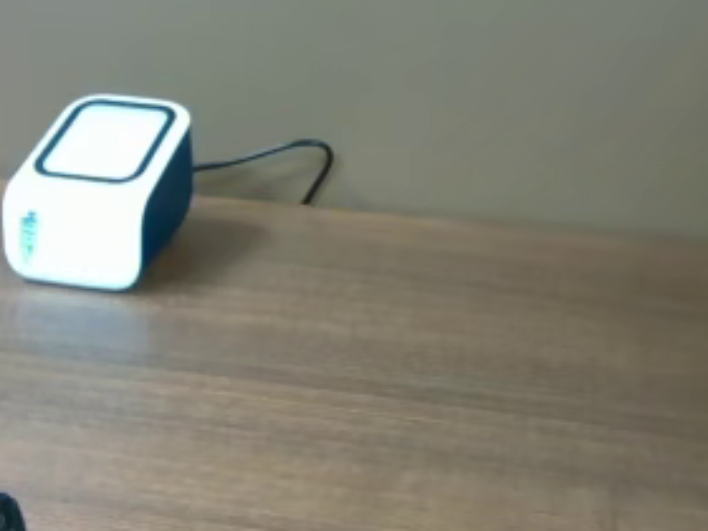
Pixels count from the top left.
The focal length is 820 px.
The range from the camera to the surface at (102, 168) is 0.524 m.
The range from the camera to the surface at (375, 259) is 0.577 m.
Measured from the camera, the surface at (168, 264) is 0.564 m away.
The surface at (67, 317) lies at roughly 0.498 m from the camera.
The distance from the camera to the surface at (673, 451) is 0.402 m.
